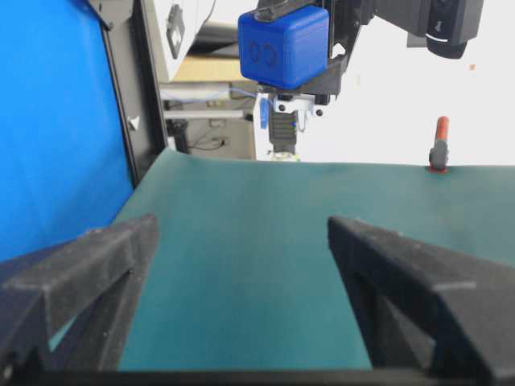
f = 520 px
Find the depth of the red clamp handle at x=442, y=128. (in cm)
96.5 centimetres
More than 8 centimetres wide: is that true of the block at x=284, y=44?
no
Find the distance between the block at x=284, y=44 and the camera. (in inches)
11.5 inches
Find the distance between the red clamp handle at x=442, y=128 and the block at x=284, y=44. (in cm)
75.0 centimetres
